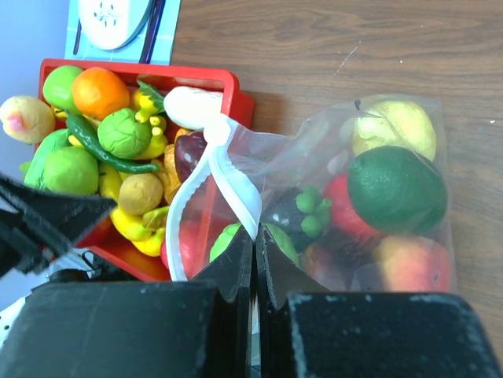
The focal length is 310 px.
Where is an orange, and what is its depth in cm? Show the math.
Position in the image: (100, 94)
Endpoints: (75, 104), (121, 80)
Apparent size = sqrt((121 - 75)^2 + (104 - 80)^2) = 52 px
Real size: about 7.2 cm
Depth = focal length * real size / apparent size = 310 * 7.2 / 52 = 42.9 cm
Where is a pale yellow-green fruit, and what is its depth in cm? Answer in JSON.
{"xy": [411, 130], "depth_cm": 26.0}
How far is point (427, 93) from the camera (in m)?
0.31
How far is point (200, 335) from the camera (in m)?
0.04
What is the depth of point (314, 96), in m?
0.38
